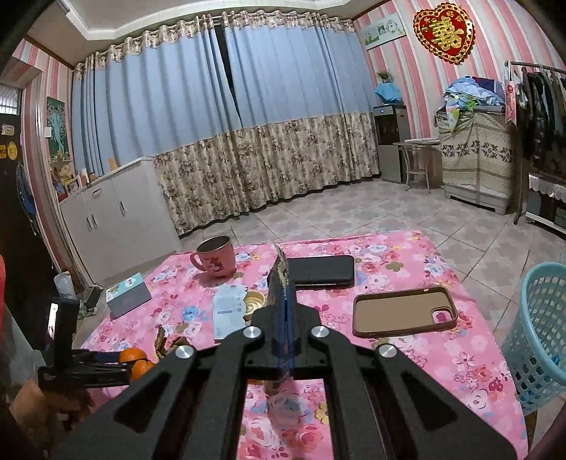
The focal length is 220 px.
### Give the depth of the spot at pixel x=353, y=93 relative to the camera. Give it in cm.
Roughly 236.3 centimetres.

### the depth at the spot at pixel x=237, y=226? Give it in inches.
Approximately 85.3 inches.

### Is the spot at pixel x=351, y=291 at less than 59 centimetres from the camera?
yes

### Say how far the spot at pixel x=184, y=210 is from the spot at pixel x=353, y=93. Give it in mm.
Estimated: 2563 millimetres.

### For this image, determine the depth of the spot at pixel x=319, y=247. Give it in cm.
It's roughly 46.3 centimetres from the lens.

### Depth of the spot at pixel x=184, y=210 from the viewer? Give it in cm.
Estimated at 215.8 centimetres.

